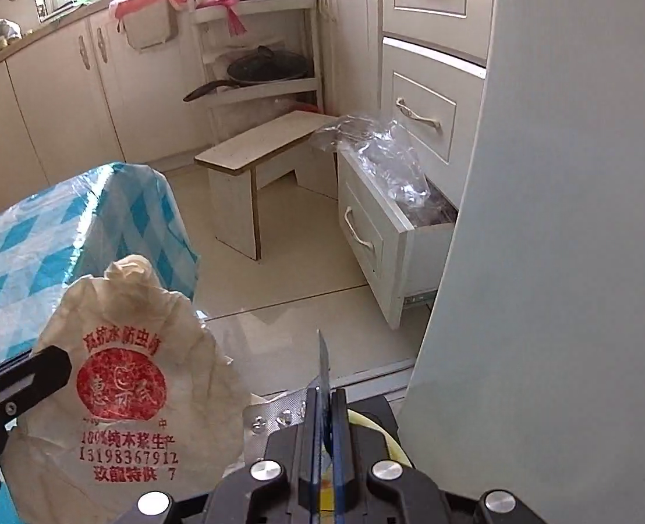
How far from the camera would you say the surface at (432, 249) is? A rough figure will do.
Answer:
Approx. 54cm.
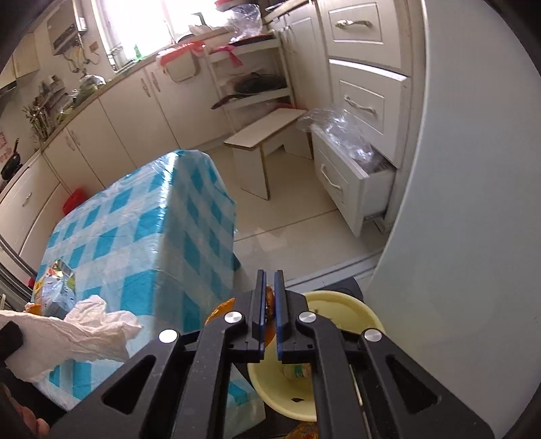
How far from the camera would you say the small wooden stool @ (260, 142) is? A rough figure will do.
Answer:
Approx. 71cm.
